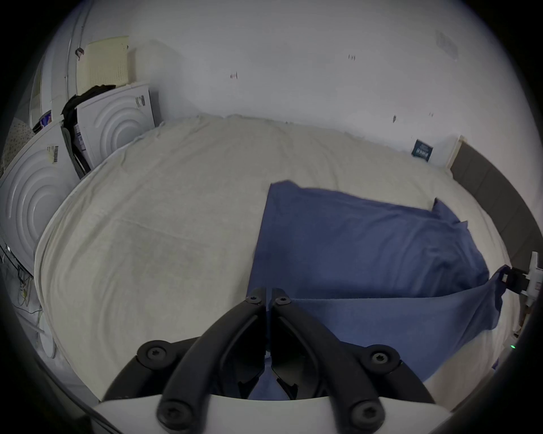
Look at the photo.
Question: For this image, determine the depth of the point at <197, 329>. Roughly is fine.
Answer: Roughly 5in from the viewpoint.

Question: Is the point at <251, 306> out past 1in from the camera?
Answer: yep

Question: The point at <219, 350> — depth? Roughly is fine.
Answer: 2in or so.

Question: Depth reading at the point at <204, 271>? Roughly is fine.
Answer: I'd estimate 7in.

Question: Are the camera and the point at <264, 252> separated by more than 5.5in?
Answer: yep

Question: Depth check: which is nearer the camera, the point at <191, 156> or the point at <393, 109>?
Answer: I'd say the point at <191, 156>.

